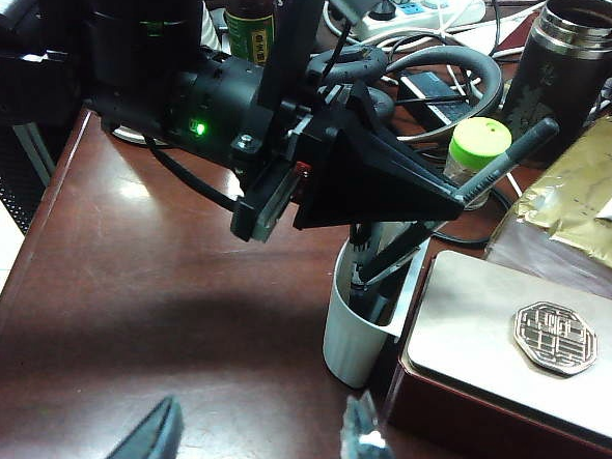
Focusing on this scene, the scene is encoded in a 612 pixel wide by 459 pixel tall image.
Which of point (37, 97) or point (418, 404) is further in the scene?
point (418, 404)

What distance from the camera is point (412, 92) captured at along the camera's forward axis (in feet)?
1.875

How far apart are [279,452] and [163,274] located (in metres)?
0.184

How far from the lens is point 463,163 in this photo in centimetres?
43.0

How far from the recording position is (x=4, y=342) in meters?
0.372

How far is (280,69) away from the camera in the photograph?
0.708 feet

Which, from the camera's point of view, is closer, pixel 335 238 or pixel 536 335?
pixel 536 335

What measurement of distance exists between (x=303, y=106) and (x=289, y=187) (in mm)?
43

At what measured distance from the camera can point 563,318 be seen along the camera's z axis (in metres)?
0.285

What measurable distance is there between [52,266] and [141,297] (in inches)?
3.66

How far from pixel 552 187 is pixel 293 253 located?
0.725 ft

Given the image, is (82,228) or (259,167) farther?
(82,228)

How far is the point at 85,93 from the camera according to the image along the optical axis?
0.243 meters

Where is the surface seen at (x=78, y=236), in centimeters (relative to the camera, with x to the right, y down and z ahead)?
(-21.6, 0.7, 44.8)

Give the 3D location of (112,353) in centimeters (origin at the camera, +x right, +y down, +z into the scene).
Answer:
(-15.0, 9.7, 36.8)

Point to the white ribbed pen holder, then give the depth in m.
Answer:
[356,337], 0.296 m

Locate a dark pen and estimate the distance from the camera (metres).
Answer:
(504, 159), 0.230 metres

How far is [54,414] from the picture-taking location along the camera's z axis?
33.5 centimetres

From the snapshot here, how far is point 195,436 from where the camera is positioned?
327 millimetres
